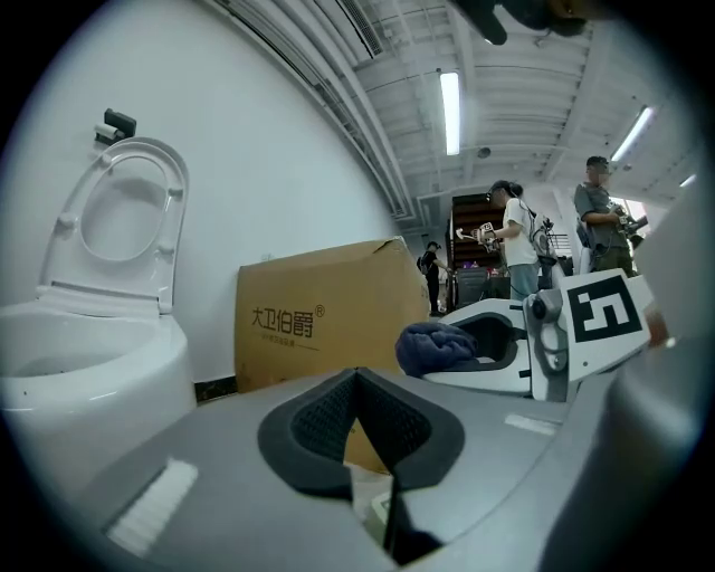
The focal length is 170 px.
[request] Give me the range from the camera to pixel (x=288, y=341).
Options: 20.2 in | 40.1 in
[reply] 20.2 in
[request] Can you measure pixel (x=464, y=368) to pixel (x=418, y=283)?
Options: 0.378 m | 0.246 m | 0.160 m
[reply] 0.378 m
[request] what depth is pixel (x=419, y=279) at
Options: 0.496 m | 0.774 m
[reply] 0.496 m
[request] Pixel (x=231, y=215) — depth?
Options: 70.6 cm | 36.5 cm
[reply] 70.6 cm
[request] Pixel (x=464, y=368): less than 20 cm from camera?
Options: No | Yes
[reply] Yes
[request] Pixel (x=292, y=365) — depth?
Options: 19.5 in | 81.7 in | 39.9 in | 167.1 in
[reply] 19.5 in
